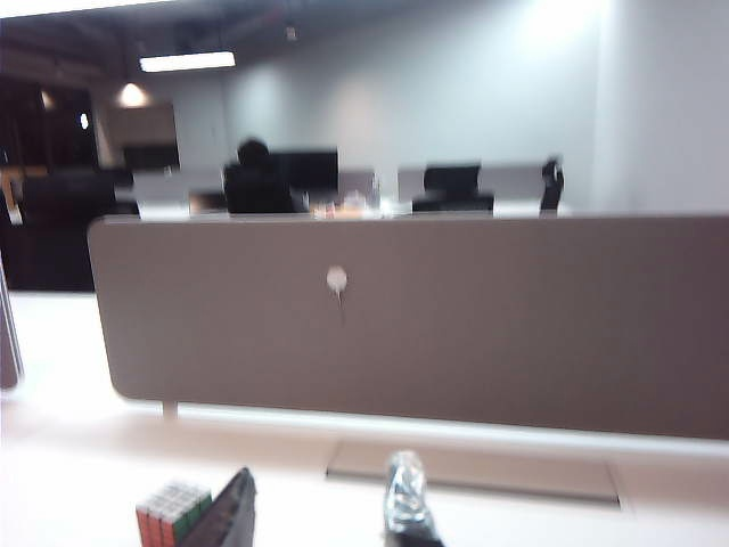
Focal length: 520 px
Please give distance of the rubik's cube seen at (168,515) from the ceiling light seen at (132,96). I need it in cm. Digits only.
577

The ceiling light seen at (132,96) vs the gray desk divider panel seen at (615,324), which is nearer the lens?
gray desk divider panel

